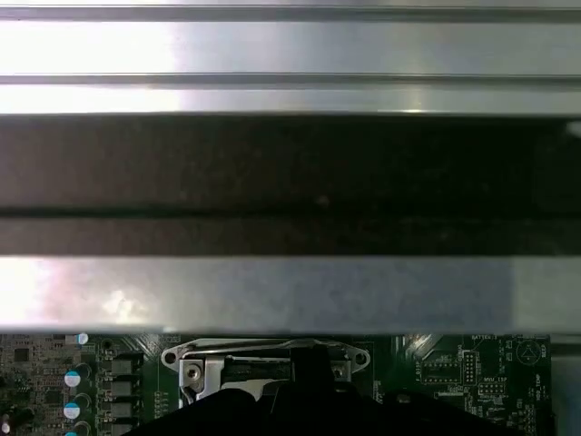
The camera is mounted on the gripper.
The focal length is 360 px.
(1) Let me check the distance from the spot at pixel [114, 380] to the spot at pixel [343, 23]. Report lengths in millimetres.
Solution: About 224 millimetres.
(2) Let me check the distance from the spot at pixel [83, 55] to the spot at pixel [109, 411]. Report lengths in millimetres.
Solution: About 193 millimetres.
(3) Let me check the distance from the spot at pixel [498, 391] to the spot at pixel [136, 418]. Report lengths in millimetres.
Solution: About 180 millimetres.
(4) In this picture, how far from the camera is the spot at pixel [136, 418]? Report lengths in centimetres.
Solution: 17.5 centimetres, roughly.
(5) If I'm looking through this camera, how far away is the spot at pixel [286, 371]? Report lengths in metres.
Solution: Estimated at 0.173 metres.
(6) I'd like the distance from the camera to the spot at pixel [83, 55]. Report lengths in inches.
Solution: Somewhere near 8.0 inches.
